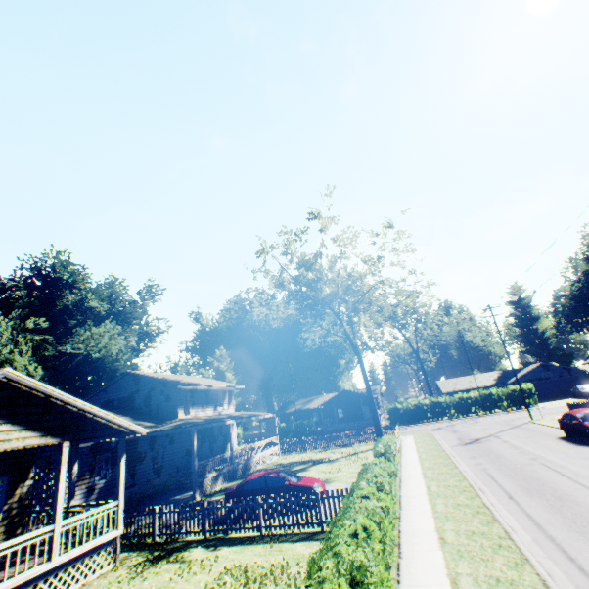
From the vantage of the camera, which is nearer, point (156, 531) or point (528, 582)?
point (528, 582)

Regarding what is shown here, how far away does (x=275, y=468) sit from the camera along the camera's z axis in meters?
27.0

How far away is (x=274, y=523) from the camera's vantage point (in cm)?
1237

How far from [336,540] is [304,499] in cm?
673

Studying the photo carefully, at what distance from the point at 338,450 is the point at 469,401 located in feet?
85.0

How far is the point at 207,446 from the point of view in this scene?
100 feet

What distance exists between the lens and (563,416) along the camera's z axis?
20634mm

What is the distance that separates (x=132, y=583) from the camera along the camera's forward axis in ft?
32.7

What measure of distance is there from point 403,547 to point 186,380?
2592 cm

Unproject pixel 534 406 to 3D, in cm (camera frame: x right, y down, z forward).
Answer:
(3237, 1515, 4136)

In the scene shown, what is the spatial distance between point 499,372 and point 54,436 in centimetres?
7004

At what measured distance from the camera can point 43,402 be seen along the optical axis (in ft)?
35.1

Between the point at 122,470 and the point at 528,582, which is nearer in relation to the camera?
the point at 528,582

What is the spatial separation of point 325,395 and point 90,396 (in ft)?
152

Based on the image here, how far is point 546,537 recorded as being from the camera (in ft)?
28.1

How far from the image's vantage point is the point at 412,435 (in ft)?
106

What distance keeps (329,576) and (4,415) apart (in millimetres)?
10348

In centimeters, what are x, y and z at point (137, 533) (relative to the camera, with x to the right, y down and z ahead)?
(-693, 1062, 1401)

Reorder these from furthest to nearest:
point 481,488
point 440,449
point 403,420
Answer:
point 403,420, point 440,449, point 481,488

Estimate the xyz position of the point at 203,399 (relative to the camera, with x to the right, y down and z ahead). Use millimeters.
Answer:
(-9114, 10585, 31545)

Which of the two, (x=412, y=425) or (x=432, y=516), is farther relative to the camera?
(x=412, y=425)

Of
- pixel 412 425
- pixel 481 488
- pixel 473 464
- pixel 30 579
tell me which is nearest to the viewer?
pixel 30 579

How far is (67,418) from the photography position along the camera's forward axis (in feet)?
37.0
